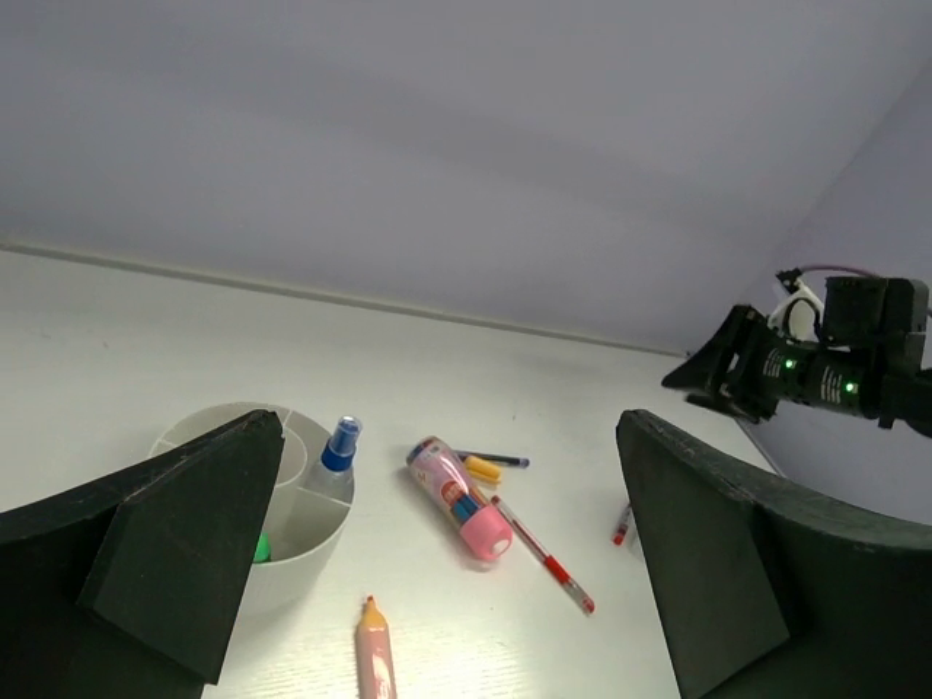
the pink marker seen at (373, 648) separation from fingertips = 35.3 cm
the cap seen at (487, 532) left-right offset = 2.2 cm to the right
the white divided container seen at (306, 520) side relative to gripper (left/right) = left
